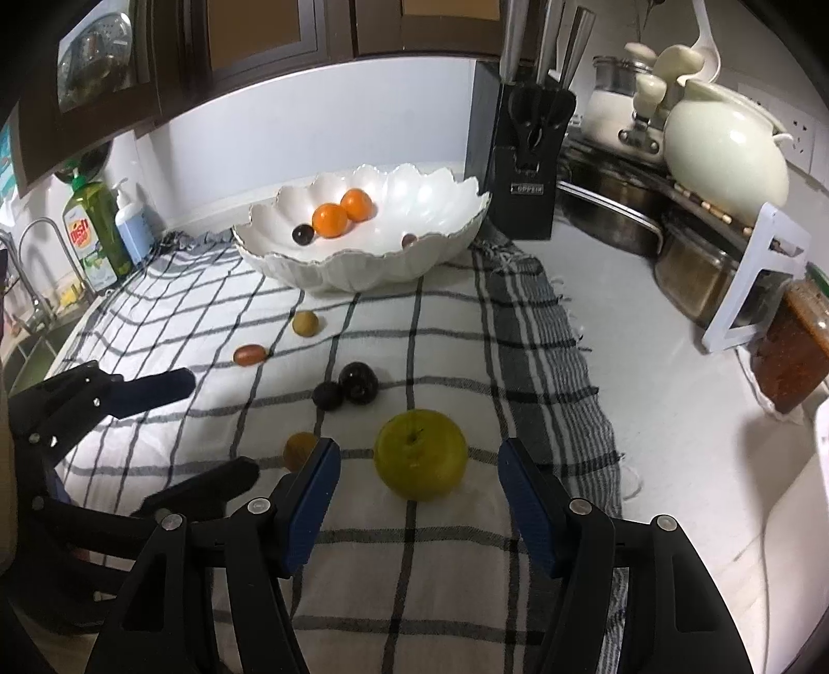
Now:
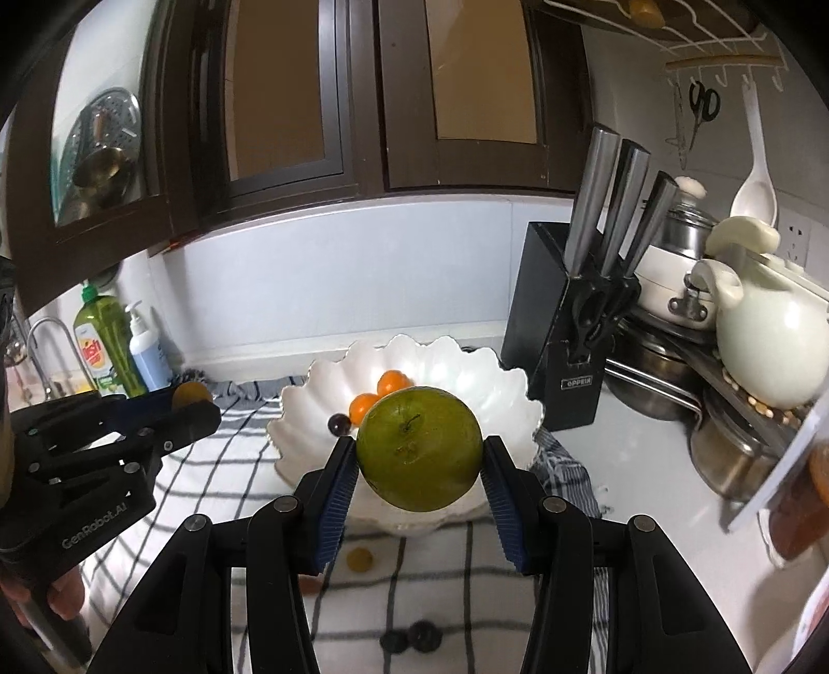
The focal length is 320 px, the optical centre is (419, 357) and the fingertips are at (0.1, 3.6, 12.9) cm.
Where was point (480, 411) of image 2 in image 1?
[437, 217]
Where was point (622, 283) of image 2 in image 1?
[554, 89]
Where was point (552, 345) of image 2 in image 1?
[498, 150]
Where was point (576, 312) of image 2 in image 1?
[512, 111]
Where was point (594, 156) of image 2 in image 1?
out of view
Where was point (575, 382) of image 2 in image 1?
[526, 188]
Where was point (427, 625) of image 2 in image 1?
[361, 364]
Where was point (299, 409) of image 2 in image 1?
[266, 222]
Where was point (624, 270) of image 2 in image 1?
[558, 83]
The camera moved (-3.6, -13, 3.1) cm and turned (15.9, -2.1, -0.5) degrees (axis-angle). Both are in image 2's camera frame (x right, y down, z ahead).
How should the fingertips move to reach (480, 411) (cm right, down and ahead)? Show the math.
In image 1: (437, 217)
Lens distortion: too large to triangulate
Estimated depth ≈ 37.7 cm
Right of the camera ≈ 7.4 cm
Down from the camera ≈ 6.5 cm
From the fingertips = (right, down, depth) - fingertips = (7.4, 6.5, 37.7) - (0.1, 3.6, 12.9) = (7.3, 2.9, 24.8) cm
If I closed now, would that point be between the fingertips? no
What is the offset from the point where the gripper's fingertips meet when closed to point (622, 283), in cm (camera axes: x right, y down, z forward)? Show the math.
In image 1: (554, 89)
Lens distortion: too large to triangulate
Estimated depth ≈ 23.8 cm
Right of the camera ≈ 18.1 cm
Down from the camera ≈ -6.5 cm
From the fingertips = (right, down, depth) - fingertips = (18.1, -6.5, 23.8) - (0.1, 3.6, 12.9) = (18.0, -10.1, 10.9) cm
If I closed now, would that point be between the fingertips? no
